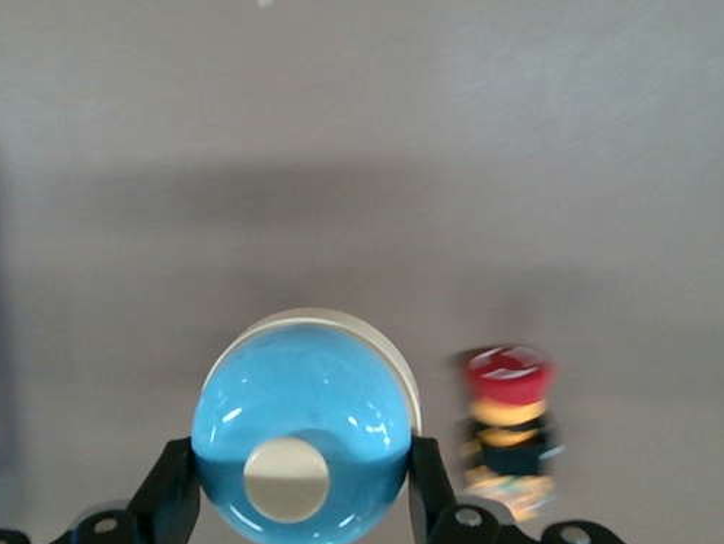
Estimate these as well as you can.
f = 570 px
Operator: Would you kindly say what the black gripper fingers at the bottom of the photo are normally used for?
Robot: They are normally used for grasping and holding objects.
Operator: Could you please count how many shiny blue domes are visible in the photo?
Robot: There is one shiny blue dome.
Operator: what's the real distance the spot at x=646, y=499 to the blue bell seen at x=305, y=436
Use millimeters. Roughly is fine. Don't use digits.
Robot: Two hundred forty-two millimetres.
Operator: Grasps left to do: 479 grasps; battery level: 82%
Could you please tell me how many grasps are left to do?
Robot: 479 grasps
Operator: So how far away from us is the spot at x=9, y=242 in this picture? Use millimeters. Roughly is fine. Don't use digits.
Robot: Two hundred ninety-eight millimetres.
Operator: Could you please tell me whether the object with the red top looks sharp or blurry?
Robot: Blurry
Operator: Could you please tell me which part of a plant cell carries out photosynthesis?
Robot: The chloroplast
